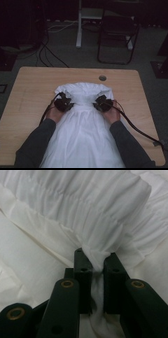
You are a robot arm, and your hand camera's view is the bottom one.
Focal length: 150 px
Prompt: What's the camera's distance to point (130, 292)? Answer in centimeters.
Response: about 6.9 cm

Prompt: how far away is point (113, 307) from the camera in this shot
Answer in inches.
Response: about 3.2 in

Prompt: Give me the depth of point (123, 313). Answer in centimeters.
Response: about 7.7 cm

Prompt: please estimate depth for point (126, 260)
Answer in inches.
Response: about 4.9 in

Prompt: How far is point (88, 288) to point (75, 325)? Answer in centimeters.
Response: about 3.1 cm

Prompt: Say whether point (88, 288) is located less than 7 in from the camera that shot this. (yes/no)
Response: yes

